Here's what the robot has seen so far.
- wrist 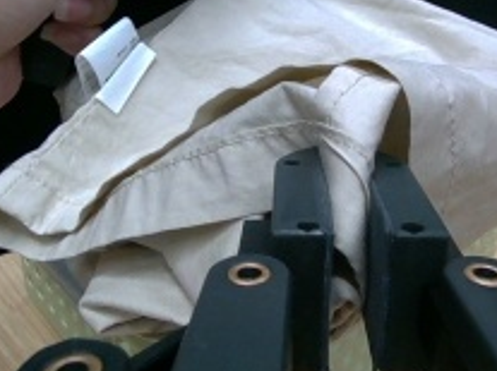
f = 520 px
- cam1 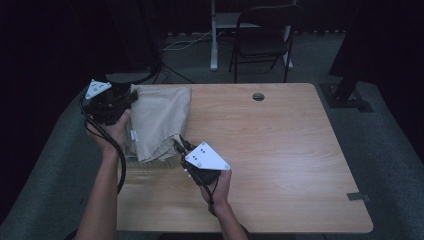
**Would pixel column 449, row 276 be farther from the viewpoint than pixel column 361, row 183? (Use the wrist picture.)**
Nope.

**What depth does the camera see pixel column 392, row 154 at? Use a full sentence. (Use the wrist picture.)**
The picture puts pixel column 392, row 154 at a depth of 0.117 m.

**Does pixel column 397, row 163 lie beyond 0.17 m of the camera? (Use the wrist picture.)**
Nope.

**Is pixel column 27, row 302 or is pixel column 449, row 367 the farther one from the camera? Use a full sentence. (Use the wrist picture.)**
Looking at pixel column 27, row 302 and pixel column 449, row 367, the one further back is pixel column 27, row 302.

